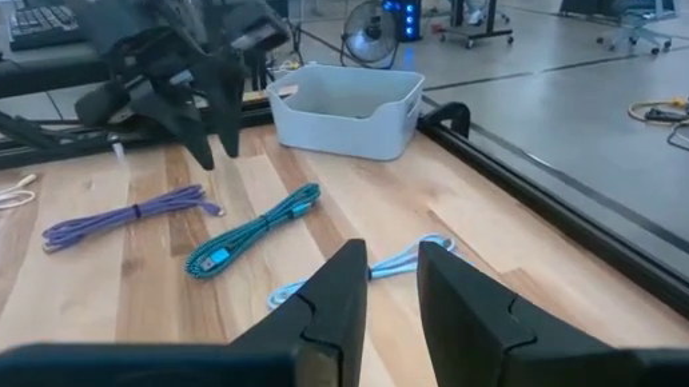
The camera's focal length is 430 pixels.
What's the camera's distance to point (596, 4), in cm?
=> Roughly 537.9 cm from the viewpoint.
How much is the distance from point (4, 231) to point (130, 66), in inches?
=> That's roughly 10.3 in.
